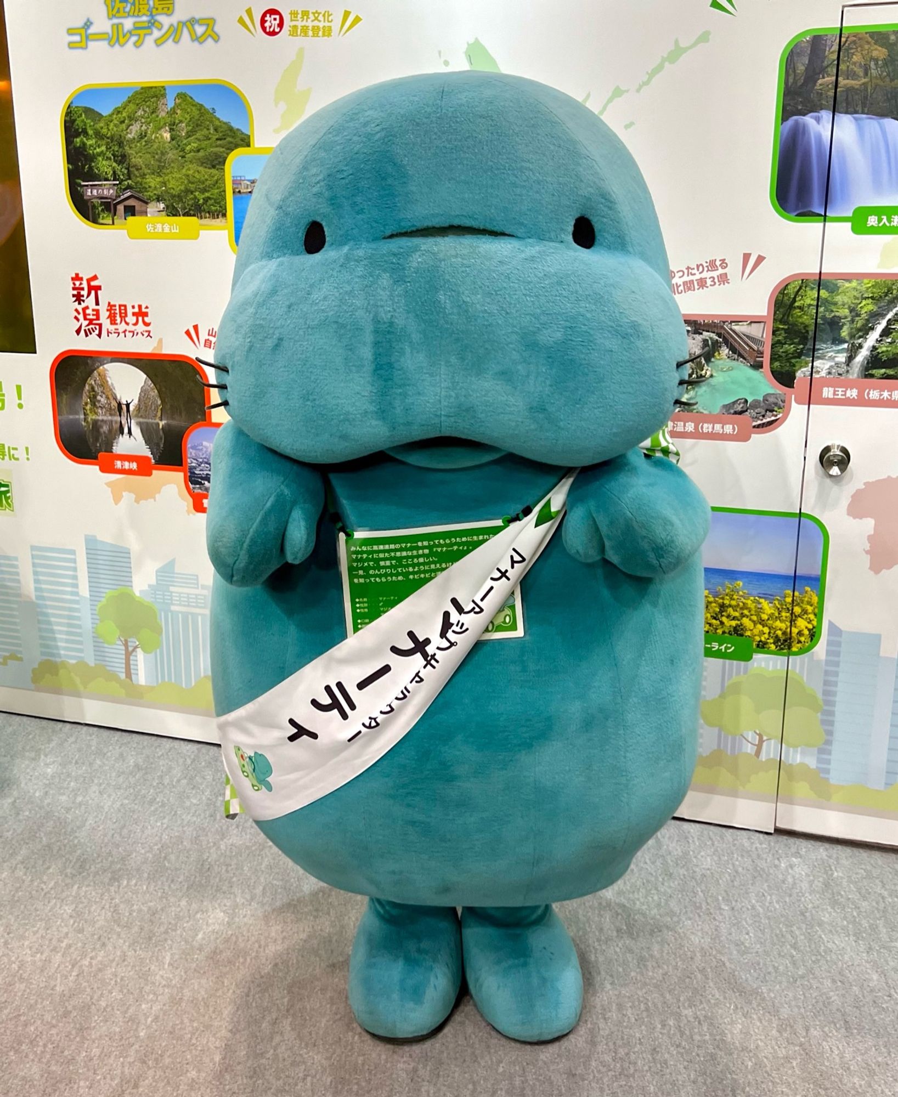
**width of the mascot head located at 450,283? (Unit: feet) Just the number.**
2.4

